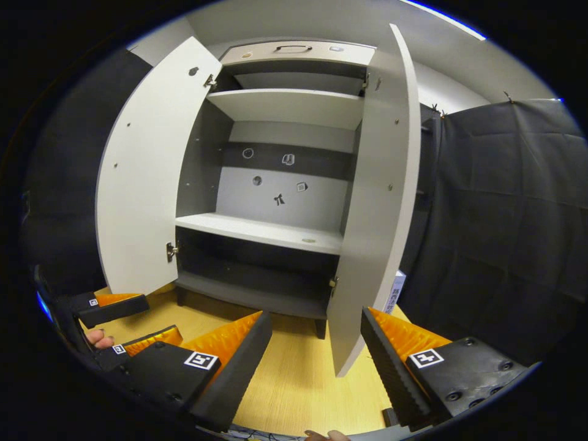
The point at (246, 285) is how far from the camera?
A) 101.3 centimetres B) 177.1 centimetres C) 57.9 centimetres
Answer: C
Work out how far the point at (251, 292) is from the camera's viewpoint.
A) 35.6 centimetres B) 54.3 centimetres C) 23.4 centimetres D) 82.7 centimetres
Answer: B
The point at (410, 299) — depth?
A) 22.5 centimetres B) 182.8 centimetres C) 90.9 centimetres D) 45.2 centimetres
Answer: C
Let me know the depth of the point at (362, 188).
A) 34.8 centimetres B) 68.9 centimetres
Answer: A
